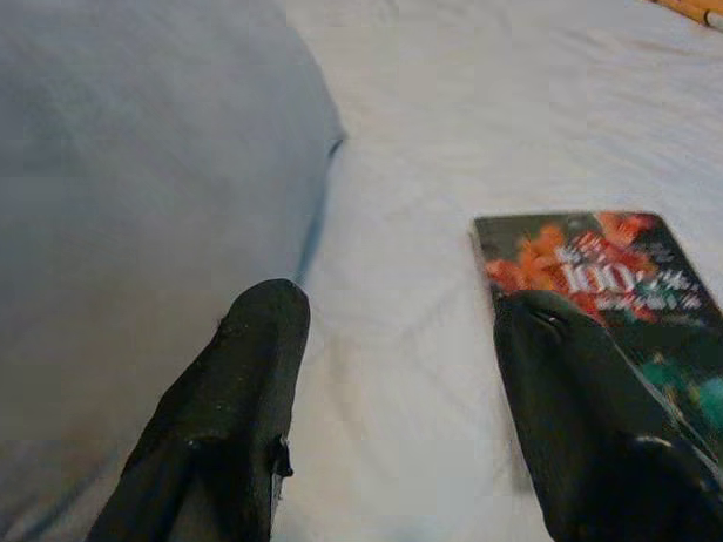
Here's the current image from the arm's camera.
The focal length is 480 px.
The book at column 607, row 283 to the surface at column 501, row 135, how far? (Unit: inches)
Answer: 9.3 in
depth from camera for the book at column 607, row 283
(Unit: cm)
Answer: 32.9 cm
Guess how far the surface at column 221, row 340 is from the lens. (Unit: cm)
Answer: 7.9 cm
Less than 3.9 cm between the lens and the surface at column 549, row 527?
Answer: no
